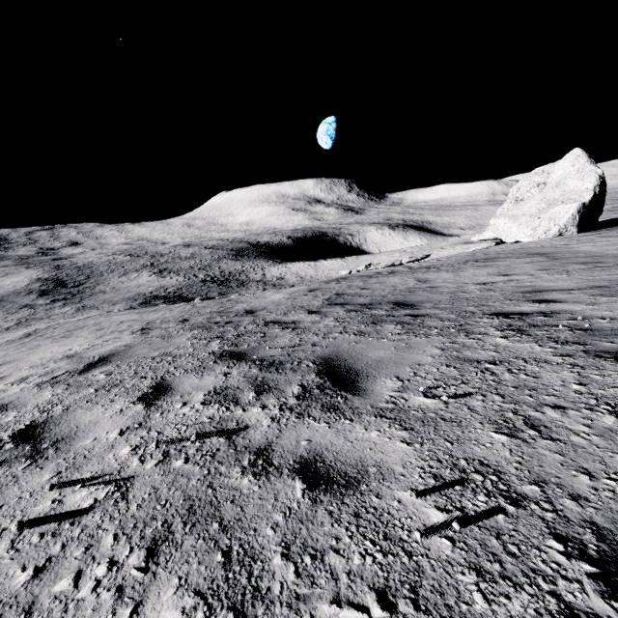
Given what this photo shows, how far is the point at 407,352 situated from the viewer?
338 centimetres

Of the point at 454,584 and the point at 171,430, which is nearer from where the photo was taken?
the point at 454,584

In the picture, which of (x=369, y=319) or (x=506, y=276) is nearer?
(x=369, y=319)

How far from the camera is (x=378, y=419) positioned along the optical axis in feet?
7.07

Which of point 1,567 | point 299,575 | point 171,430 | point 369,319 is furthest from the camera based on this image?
point 369,319

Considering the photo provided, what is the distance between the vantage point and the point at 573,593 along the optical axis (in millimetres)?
999

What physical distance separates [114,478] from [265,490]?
1.04 meters

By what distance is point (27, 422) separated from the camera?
3049 millimetres

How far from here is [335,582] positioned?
3.73 ft

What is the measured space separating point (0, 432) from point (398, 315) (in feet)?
17.5

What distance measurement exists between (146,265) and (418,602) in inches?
3401

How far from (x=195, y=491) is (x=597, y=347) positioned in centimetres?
346

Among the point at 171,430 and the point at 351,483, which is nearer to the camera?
the point at 351,483

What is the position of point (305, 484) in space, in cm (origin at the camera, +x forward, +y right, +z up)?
(165, -2, -93)

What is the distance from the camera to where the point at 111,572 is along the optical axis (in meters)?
1.31

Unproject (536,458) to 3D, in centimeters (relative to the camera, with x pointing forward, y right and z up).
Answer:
(159, 117, -77)

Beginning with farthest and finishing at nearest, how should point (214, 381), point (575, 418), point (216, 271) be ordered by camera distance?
point (216, 271), point (214, 381), point (575, 418)

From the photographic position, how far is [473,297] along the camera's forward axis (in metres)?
6.48

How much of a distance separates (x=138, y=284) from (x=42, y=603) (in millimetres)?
64417

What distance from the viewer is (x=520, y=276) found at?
812 centimetres

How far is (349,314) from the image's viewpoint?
20.4 ft

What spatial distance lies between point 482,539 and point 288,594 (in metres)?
0.77

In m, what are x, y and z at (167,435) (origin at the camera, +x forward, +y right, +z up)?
(2.38, -1.09, -0.97)
